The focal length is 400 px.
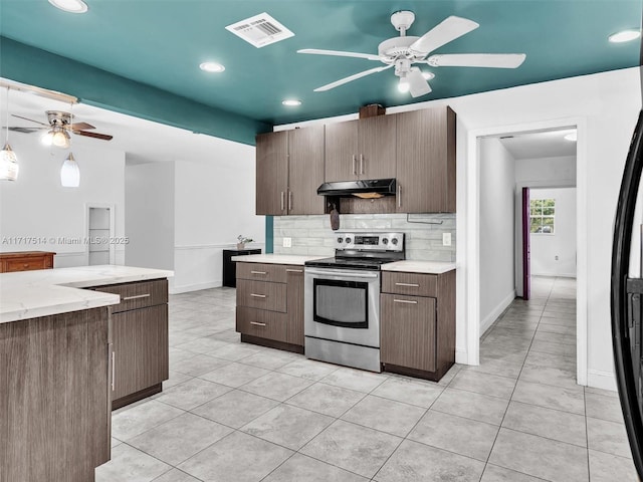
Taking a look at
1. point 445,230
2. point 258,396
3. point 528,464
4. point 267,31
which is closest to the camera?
point 528,464

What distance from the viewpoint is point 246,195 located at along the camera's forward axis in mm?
8984

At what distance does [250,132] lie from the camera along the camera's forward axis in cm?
456

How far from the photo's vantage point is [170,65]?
3.01m

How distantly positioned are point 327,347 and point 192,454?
161 centimetres

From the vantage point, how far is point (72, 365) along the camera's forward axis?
1.76m

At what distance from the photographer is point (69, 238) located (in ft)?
20.6

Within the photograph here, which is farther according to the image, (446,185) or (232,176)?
(232,176)

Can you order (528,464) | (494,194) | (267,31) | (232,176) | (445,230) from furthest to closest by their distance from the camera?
(232,176) → (494,194) → (445,230) → (267,31) → (528,464)

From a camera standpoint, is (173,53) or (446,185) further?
(446,185)

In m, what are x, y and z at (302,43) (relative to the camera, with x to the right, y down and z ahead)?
(-0.12, -1.28, 2.62)

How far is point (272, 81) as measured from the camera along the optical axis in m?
3.34

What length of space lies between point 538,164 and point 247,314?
18.7 ft

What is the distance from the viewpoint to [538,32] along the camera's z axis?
8.02ft

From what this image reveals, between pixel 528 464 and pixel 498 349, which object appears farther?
pixel 498 349

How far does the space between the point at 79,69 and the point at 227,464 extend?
287 centimetres

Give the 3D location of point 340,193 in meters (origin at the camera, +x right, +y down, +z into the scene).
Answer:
(0.17, -0.45, 3.80)

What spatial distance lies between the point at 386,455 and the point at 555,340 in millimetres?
3081

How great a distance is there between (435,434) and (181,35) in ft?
9.42

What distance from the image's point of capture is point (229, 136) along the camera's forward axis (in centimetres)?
431

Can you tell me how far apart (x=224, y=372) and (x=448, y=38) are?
9.53ft

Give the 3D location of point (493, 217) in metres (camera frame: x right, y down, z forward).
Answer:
(2.19, -0.30, 5.15)

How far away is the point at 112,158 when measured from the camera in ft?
22.3
